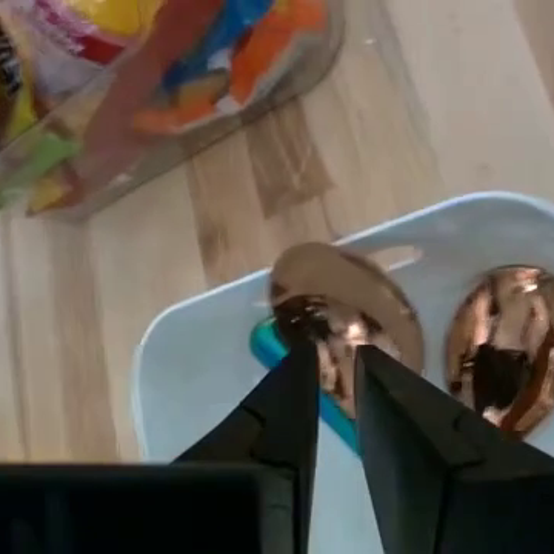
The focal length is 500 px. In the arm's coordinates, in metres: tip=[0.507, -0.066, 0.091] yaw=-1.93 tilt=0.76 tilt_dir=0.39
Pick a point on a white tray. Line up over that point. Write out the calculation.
White tray: pixel (190, 394)
Spot straight below the gripper: (460, 365)
Error right in the picture ≈ -0.079 m
Error up in the picture ≈ -0.011 m
Picture right, in the arm's axes = (cos(yaw), sin(yaw)) = (cos(-1.93), sin(-1.93)) = (-0.352, -0.936)
Picture up, in the arm's axes = (-sin(yaw), cos(yaw)) = (0.936, -0.352)
Move = error right · picture right + error up · picture up = -0.079 · (-0.352, -0.936) + (-0.011) · (0.936, -0.352) = (0.018, 0.078) m
New position = tip + move = (0.507, -0.066) + (0.018, 0.078) = (0.525, 0.012) m
Length of the move = √(0.018² + 0.078²) = 0.080 m
Lined up to begin with (within 0.02 m)? 0.080 ≥ 0.02, so no
